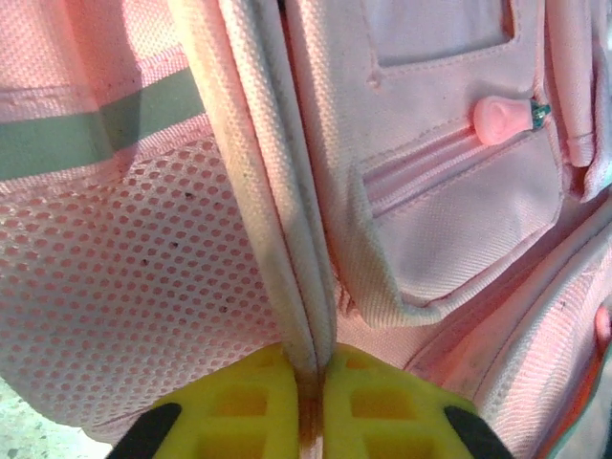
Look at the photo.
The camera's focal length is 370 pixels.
The surface at (76, 388) lies at a distance from the surface at (120, 279) of about 3 cm.
The range from the camera to the surface at (249, 201) is 7 cm.
The surface at (30, 338) is at a depth of 8 cm.
The depth at the surface at (120, 279) is 8 cm.
The segment joining the surface at (174, 271) and the surface at (249, 201) has a length of 3 cm.
Seen from the camera, the surface at (174, 271) lies at a depth of 9 cm.
Straight-line distance, the surface at (27, 343) to the surface at (339, 69): 9 cm.
